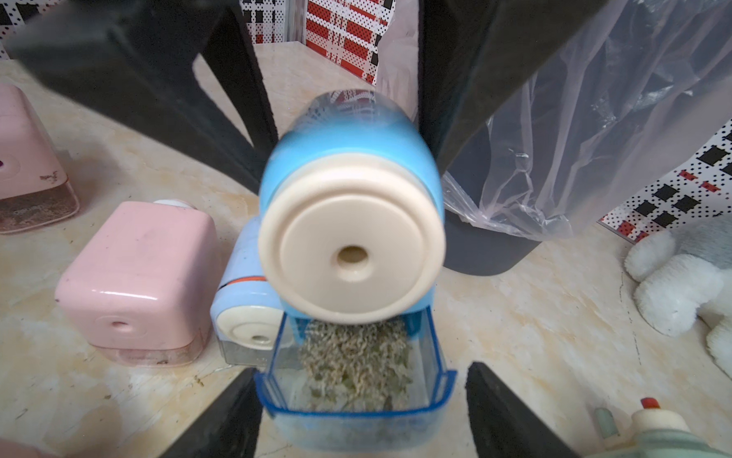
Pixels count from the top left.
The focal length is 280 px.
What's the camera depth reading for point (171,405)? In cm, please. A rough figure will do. Roughly 17 cm.
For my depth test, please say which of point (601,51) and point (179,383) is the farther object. Point (179,383).
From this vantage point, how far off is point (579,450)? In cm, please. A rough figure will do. Roughly 22 cm.
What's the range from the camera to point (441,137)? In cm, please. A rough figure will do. Roughly 8 cm.
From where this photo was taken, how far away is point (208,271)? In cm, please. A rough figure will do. Roughly 17 cm.
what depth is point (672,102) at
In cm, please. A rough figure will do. Roughly 16 cm.
